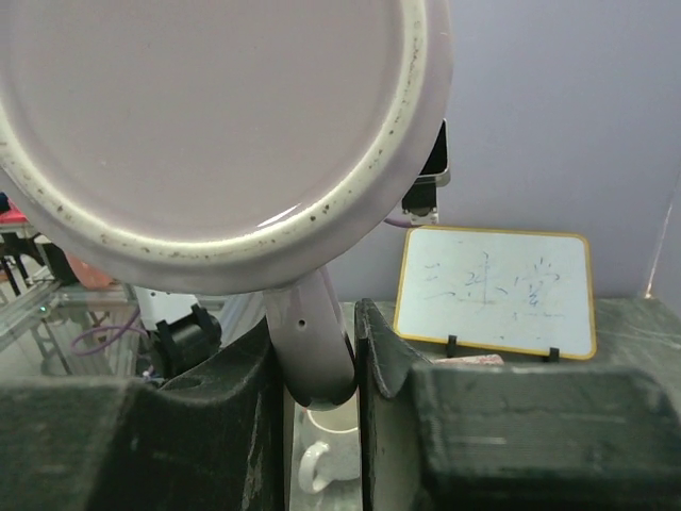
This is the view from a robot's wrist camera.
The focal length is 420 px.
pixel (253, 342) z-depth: 102mm.
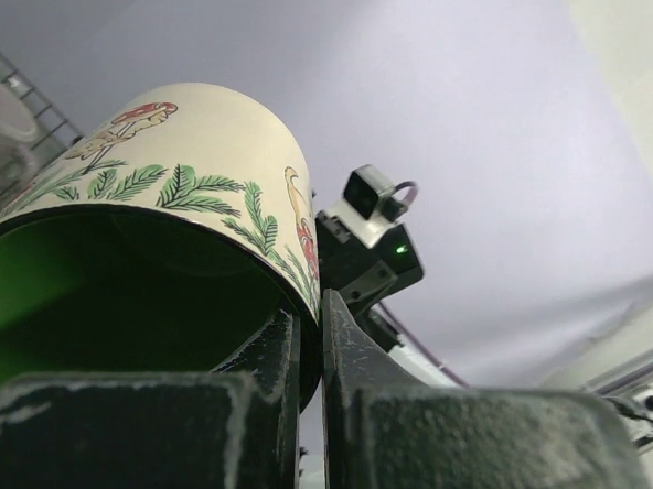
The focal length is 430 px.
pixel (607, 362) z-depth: 847mm.
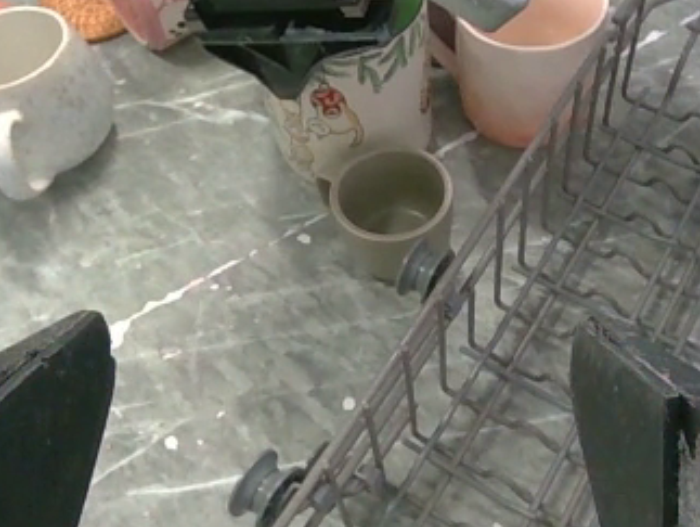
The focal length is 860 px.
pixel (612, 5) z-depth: 600mm.
